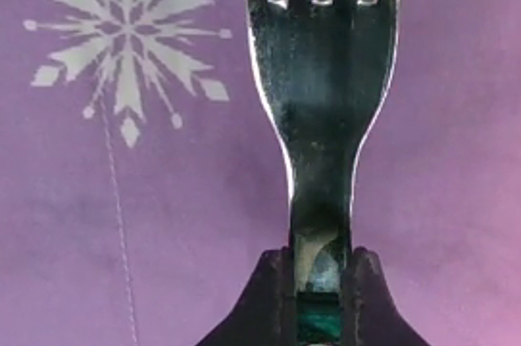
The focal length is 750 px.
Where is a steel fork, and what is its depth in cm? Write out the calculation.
Position in the image: (320, 39)
Edges: (248, 2), (398, 2)
Apparent span = 398 − 248 = 150 px
True span ≈ 2.4 cm
Depth = focal length × true span / apparent span = 750 × 2.4 / 150 = 12.0 cm
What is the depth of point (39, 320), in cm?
17.2
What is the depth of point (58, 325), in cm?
17.3
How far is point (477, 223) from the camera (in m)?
0.166
